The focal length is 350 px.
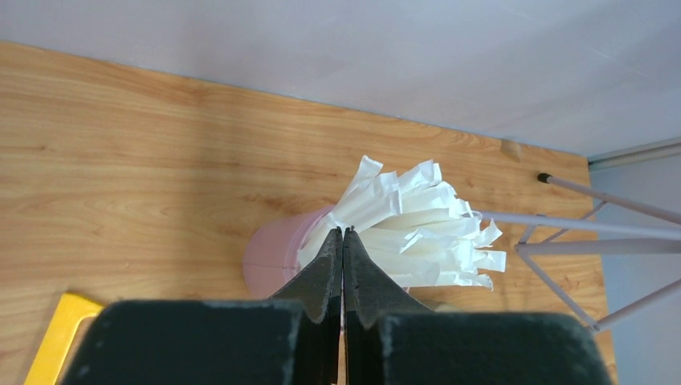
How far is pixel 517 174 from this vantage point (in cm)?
65.0

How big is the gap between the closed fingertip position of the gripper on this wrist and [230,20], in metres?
0.24

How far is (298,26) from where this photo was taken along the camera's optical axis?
0.30 meters

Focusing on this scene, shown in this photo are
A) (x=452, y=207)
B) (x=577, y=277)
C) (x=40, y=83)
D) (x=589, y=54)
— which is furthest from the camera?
(x=577, y=277)

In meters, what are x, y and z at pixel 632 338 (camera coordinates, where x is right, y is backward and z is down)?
(0.615, -0.739, 0.307)

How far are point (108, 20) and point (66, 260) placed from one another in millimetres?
210

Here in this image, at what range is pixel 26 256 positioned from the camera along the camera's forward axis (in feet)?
0.96

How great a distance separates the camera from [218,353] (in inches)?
1.21

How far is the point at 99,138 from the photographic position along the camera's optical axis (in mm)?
329

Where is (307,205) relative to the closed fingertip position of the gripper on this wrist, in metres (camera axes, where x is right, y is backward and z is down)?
(-0.046, -0.278, -0.005)

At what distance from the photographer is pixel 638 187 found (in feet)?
2.44

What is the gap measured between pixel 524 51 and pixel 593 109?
0.25 meters

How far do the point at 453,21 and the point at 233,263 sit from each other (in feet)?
1.06

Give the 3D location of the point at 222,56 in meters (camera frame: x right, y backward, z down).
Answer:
(-0.123, -0.343, -0.139)

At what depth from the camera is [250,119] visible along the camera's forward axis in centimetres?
40.8

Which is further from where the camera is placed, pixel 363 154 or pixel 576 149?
pixel 576 149

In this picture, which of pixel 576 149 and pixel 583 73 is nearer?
pixel 583 73

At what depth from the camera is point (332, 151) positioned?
1.499ft

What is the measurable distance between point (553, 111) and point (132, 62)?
0.56m

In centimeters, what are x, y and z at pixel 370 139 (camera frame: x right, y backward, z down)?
(3.3, -49.0, -7.9)

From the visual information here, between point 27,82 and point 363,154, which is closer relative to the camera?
point 27,82

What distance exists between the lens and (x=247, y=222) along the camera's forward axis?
38.8 centimetres

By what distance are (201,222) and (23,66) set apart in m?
0.21

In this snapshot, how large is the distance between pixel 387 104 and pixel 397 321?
1.531 ft

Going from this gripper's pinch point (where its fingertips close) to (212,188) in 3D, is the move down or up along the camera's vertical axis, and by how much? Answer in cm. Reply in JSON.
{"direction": "up", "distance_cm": 2.5}

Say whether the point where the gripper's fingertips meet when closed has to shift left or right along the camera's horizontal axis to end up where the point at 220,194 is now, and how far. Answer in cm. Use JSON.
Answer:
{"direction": "left", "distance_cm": 13.6}

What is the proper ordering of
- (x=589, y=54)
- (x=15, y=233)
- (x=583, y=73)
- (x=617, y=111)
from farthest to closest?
(x=617, y=111) → (x=583, y=73) → (x=589, y=54) → (x=15, y=233)
